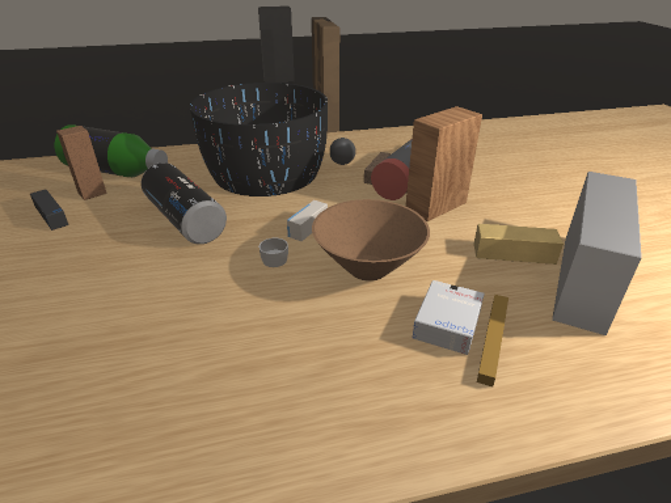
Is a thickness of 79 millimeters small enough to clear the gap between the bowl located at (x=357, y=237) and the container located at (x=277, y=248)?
No.

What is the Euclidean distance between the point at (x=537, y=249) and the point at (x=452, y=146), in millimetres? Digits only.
149

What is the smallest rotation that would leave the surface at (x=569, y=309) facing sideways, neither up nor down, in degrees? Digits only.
0

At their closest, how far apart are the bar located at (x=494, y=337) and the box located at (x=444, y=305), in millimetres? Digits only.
9

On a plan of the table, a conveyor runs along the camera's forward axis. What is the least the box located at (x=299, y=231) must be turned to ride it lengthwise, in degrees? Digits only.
32

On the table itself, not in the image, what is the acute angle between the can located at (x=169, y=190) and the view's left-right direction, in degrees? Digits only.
52

